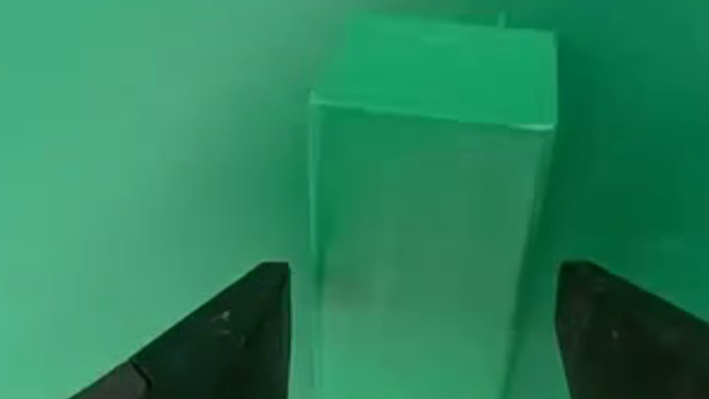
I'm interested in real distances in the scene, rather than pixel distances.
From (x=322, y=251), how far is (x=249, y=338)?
0.028 metres

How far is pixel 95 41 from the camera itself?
0.120 metres

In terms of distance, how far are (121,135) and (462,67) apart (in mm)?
57

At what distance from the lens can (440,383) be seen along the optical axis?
117mm

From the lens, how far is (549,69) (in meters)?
0.100

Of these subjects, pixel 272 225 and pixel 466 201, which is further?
pixel 272 225

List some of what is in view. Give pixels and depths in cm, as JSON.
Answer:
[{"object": "green block", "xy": [428, 218], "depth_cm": 10.1}]

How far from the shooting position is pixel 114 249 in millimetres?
128

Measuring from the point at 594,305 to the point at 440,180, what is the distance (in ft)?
0.080

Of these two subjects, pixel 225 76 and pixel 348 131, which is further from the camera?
pixel 225 76

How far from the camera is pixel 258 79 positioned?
11.6 cm

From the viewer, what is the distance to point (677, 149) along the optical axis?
4.21 inches

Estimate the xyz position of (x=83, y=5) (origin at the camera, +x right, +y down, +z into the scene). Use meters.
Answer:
(-0.042, -0.030, 0.119)

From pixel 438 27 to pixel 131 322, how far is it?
0.071 metres

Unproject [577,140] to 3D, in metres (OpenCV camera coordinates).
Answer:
(0.032, -0.008, 0.110)

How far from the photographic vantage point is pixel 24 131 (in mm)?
126

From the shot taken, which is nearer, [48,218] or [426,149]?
[426,149]

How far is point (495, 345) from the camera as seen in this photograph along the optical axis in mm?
111
